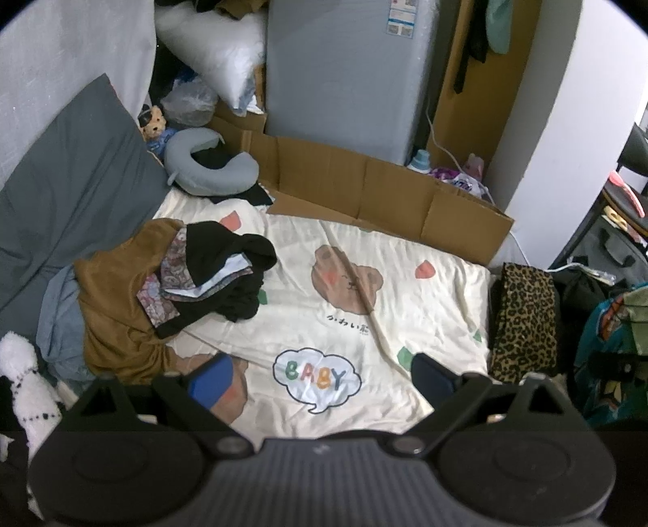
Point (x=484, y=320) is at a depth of 71.5 cm.
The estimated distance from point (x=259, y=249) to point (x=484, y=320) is 62.1 cm.
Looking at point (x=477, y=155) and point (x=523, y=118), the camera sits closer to point (x=523, y=118).
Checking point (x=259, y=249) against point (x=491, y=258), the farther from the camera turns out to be point (x=491, y=258).
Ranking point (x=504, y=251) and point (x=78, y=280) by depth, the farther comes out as point (x=504, y=251).
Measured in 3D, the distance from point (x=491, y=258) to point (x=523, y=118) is 45.1 cm.
